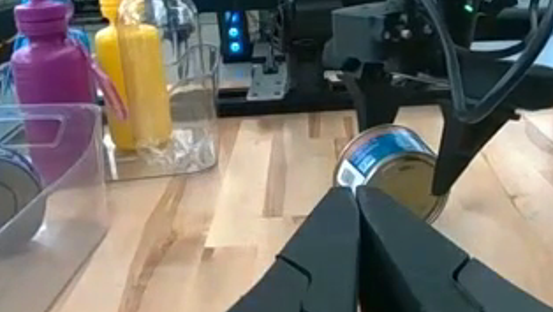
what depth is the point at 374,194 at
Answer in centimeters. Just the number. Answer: 10.1
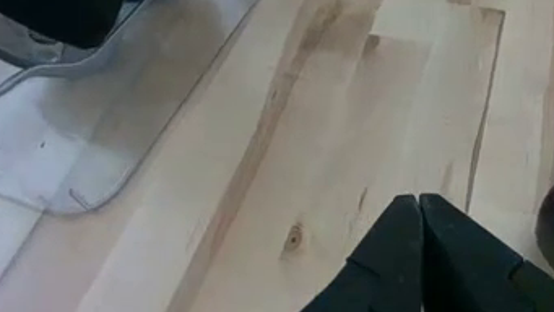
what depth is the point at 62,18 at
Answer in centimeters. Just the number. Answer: 24.7
